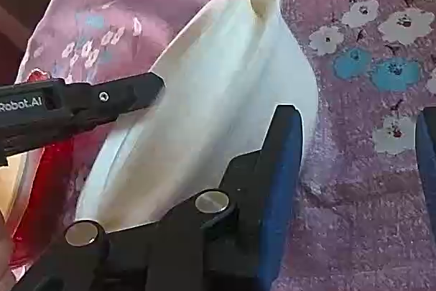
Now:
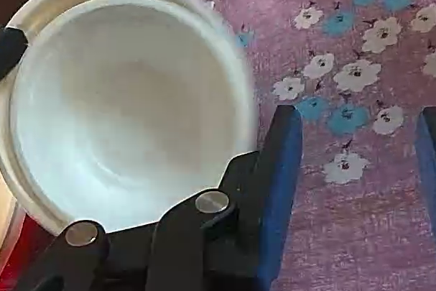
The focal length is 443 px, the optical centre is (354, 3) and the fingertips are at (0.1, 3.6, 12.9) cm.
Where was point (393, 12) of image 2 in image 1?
out of view
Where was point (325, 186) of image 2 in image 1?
[374, 156]
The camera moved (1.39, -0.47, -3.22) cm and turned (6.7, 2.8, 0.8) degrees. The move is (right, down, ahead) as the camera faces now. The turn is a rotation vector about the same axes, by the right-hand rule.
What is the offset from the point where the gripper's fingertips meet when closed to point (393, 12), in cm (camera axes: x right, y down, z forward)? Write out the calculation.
In image 1: out of view, so can't triangulate
Estimated depth ≈ 26.8 cm
Right of the camera = (x - centre x) × depth / focal length = (393 - 354) × 26.8 / 443 = 2.4 cm
Down from the camera = (y - centre y) × depth / focal length = (12 - 3) × 26.8 / 443 = 0.5 cm
Offset = (right, down, depth) - fingertips = (2.4, 0.5, 26.8) - (0.1, 3.6, 12.9) = (2.3, -3.1, 13.9) cm
Between the fingers? no
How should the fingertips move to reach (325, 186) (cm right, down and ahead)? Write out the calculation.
In image 1: (374, 156)
Lens distortion: too large to triangulate
Estimated depth ≈ 20.7 cm
Right of the camera ≈ -1.5 cm
Down from the camera ≈ 9.1 cm
Offset = (right, down, depth) - fingertips = (-1.5, 9.1, 20.7) - (0.1, 3.6, 12.9) = (-1.6, 5.5, 7.8) cm
Between the fingers? no
